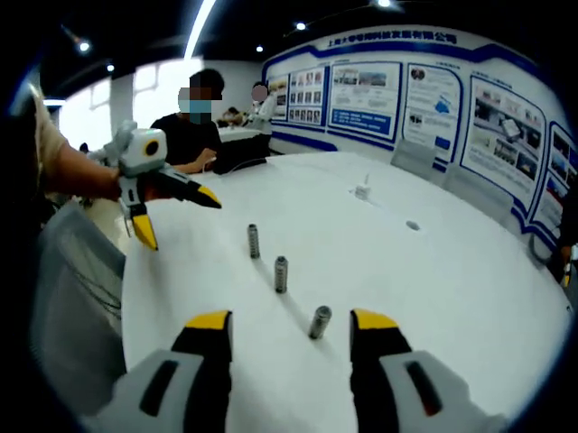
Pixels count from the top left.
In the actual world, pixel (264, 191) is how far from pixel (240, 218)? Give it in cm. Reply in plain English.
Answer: The distance of pixel (264, 191) from pixel (240, 218) is about 14.9 centimeters.
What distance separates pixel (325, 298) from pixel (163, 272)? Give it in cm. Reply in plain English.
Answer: Pixel (325, 298) and pixel (163, 272) sit about 24.8 centimeters from each other.
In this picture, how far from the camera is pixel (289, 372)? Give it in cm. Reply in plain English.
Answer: From the viewpoint of this photo, pixel (289, 372) is 14.8 centimeters away.
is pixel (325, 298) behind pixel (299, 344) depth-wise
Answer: yep
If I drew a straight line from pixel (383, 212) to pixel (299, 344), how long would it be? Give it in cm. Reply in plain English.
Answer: The vector from pixel (383, 212) to pixel (299, 344) has a length of 38.8 centimeters.
